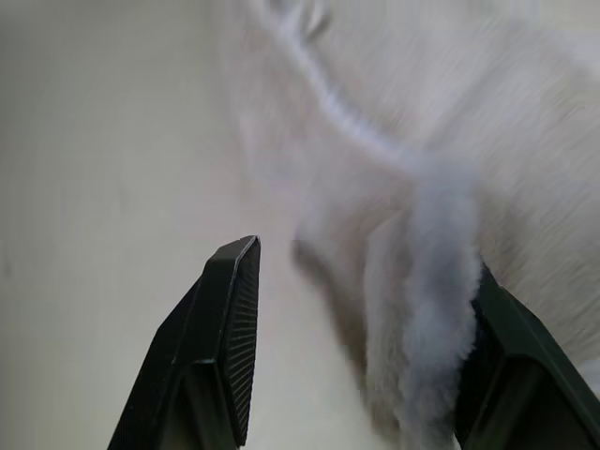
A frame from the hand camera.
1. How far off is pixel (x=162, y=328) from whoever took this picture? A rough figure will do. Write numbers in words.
seven centimetres
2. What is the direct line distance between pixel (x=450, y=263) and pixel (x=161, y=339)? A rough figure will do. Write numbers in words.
five centimetres
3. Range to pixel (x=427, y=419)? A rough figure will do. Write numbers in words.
seven centimetres
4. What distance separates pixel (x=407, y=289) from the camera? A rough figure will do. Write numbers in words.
seven centimetres
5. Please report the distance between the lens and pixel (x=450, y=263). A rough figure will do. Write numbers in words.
seven centimetres
